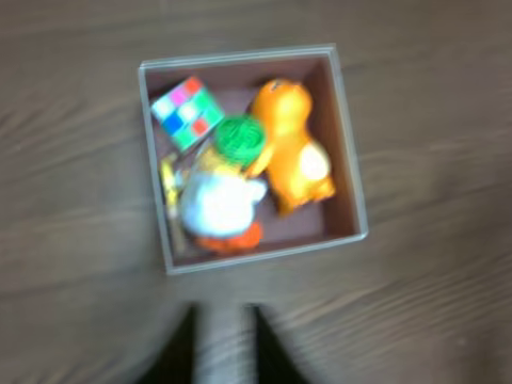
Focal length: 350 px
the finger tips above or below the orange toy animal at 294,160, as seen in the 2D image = below
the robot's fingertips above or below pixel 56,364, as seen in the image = above
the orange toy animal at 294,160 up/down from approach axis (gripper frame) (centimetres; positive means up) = -5.2
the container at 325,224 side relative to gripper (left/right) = right
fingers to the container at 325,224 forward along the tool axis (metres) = 0.287
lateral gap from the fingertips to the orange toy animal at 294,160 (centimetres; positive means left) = -6.9
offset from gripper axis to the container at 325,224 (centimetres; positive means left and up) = [-12.0, -14.5]
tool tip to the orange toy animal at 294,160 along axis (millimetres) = 258
